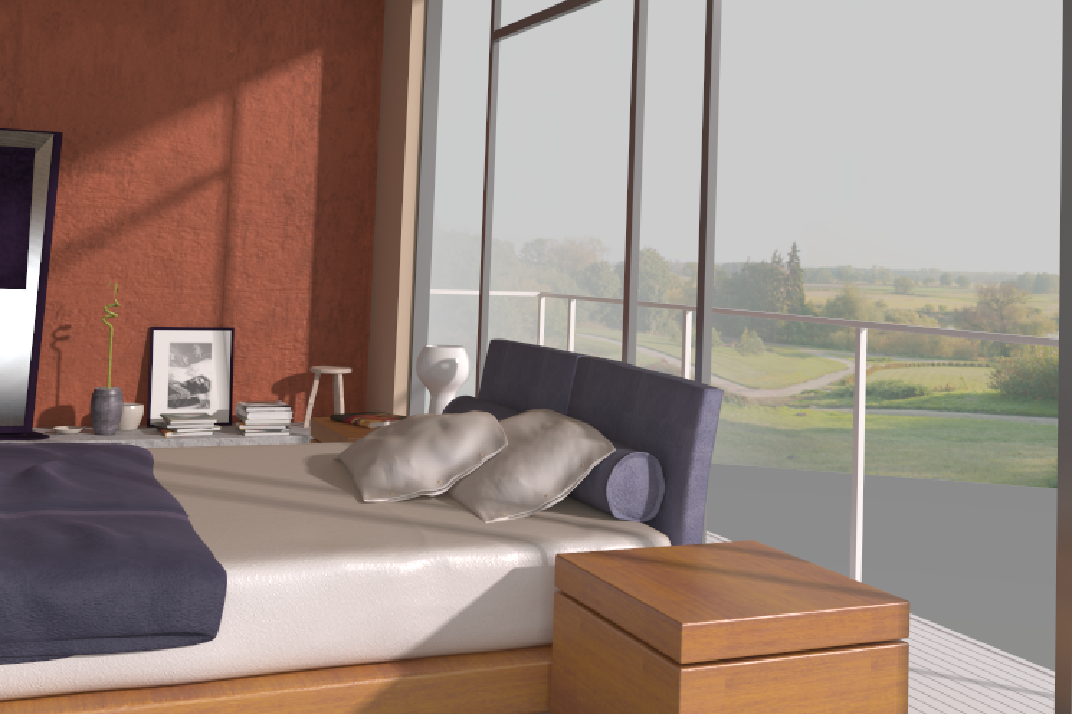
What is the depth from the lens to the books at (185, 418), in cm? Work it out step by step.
Edge pixels: (162, 420), (214, 418)
Real size across the line of sight ≈ 28.3 cm
Apparent size = √((214 - 162)² + (420 - 418)²) = 52 px
Focal length ≈ 1280 px
Depth = focal length · real size / apparent size = 1280 · 28.3 / 52 = 696.6 cm
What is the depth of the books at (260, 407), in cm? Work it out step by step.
Edge pixels: (235, 407), (290, 406)
Real size across the line of sight ≈ 30.5 cm
Apparent size = √((290 - 235)² + (407 - 406)²) = 55 px
Depth = focal length · real size / apparent size = 1280 · 30.5 / 55 = 709.8 cm
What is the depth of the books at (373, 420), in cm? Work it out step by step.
Edge pixels: (329, 417), (406, 417)
Real size across the line of sight ≈ 32.3 cm
Apparent size = 406 - 329 = 77 px
Depth = focal length · real size / apparent size = 1280 · 32.3 / 77 = 536.9 cm
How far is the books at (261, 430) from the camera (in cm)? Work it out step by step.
Edge pixels: (237, 429), (290, 431)
Real size across the line of sight ≈ 29.4 cm
Apparent size = √((290 - 237)² + (431 - 429)²) = 53 px
Depth = focal length · real size / apparent size = 1280 · 29.4 / 53 = 710.0 cm
